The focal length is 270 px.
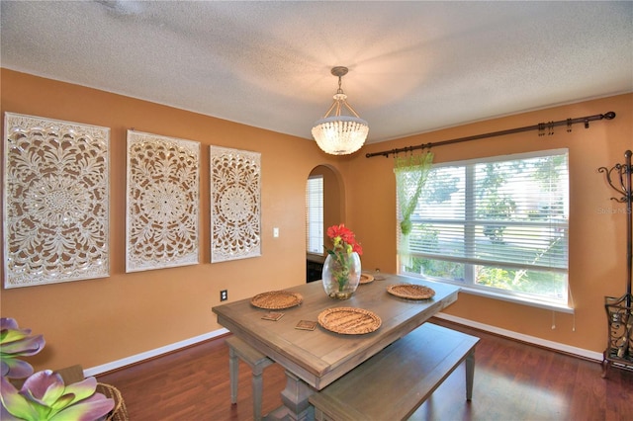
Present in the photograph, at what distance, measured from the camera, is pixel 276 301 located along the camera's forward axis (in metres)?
1.84

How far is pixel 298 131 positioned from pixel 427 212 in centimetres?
209

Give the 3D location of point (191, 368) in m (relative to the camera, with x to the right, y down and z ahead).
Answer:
(-1.14, 1.44, 2.47)

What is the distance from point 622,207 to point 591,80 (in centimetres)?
117

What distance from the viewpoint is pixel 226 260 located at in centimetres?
311

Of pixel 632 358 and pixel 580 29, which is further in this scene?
pixel 632 358

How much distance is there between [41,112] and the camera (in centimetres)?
211

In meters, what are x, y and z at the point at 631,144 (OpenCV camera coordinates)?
(2.80, -0.58, 2.40)

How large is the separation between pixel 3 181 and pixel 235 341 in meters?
2.03

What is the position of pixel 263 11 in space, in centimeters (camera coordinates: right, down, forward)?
(-28, -106, 144)

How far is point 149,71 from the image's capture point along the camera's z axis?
81.7 inches

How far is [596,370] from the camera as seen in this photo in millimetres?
2400

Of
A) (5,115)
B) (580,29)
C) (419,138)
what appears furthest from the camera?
(419,138)

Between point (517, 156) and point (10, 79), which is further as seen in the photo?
point (517, 156)

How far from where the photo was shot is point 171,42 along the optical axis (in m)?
1.70

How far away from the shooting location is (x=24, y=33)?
1618 millimetres

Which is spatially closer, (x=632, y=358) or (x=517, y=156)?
(x=632, y=358)

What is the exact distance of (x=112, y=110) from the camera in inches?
95.4

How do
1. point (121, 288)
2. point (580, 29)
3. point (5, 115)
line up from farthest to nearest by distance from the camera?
point (121, 288), point (5, 115), point (580, 29)

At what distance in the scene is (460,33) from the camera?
5.33ft

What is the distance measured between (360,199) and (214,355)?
3012 mm

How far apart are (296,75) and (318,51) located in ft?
1.20

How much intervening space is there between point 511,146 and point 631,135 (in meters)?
0.87
